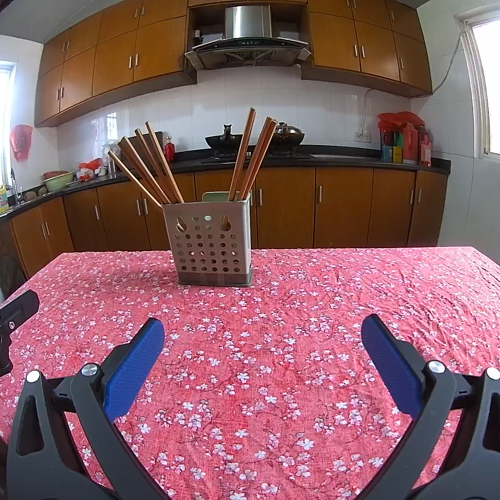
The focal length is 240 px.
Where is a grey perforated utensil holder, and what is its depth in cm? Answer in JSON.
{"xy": [209, 254], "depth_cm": 37.2}
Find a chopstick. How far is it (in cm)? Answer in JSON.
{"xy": [175, 190], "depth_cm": 32.1}
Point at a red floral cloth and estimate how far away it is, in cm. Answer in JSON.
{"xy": [264, 396], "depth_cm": 20.4}
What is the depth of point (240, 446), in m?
0.152
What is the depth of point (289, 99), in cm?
172.2
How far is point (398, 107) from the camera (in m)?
1.732
